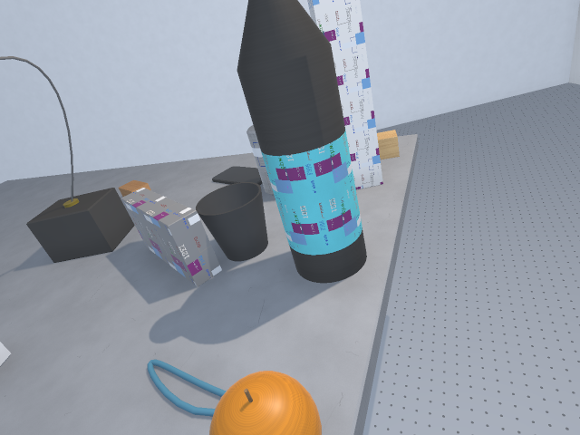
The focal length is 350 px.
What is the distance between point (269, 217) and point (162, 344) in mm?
254

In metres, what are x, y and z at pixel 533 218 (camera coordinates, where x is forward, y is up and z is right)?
(1.538, -0.006, 1.083)

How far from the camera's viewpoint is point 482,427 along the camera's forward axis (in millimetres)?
886

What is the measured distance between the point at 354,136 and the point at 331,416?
1.262 ft

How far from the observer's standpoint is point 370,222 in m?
0.474

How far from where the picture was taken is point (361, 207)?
51.3 centimetres

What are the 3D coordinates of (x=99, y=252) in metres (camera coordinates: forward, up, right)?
(0.591, -0.060, -0.326)

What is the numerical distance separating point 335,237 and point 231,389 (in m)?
0.183

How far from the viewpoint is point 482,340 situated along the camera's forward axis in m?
1.094

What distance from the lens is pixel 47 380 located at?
1.196 ft

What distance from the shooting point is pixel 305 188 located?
13.04 inches

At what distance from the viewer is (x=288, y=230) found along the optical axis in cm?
37.7

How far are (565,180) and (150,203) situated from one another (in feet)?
6.604

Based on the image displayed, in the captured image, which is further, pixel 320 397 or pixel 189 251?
pixel 189 251

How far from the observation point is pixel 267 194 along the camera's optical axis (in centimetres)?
63.9

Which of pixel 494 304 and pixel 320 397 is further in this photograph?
pixel 494 304

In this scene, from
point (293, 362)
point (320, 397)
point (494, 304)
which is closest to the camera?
point (320, 397)

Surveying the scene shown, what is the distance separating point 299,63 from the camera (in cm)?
27.9

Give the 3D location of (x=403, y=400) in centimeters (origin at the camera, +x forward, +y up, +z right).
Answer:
(99.3, -52.5, 32.7)

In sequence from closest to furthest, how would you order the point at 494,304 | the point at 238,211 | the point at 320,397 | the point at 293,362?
the point at 320,397, the point at 293,362, the point at 238,211, the point at 494,304

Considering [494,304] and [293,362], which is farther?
[494,304]

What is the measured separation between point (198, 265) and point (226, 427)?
0.823ft

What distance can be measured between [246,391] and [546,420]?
1.020 meters
